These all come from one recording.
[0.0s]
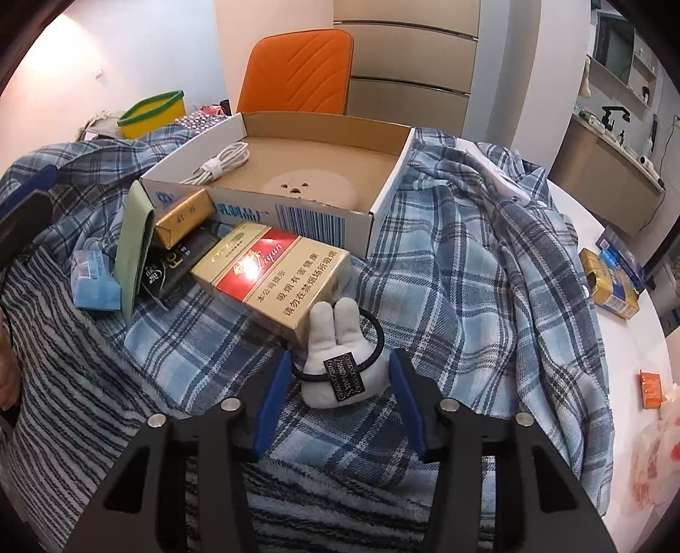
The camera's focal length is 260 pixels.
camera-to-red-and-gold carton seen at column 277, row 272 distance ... 14 cm
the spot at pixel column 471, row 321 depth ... 15 cm
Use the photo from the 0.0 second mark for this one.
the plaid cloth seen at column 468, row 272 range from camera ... 17 cm
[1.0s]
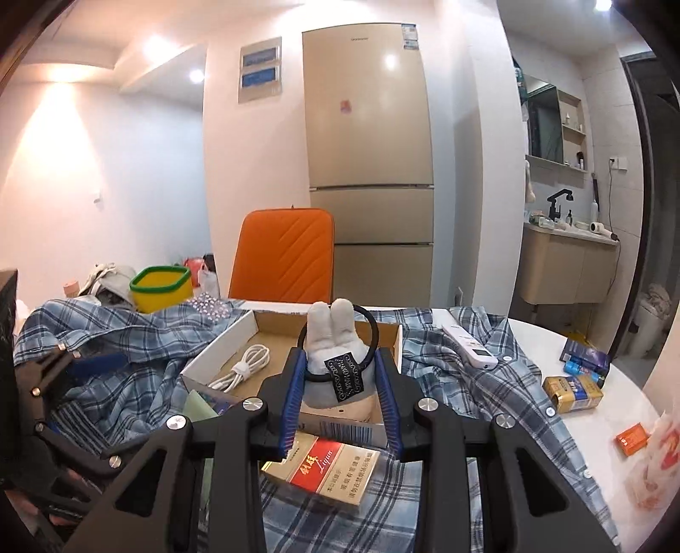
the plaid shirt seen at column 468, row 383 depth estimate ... 28 cm
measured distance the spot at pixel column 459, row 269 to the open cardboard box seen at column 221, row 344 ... 142 cm
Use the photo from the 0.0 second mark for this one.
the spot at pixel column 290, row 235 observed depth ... 16 cm
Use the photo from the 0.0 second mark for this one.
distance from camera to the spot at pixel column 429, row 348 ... 14 cm
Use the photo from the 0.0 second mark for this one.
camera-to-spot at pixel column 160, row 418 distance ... 6 cm
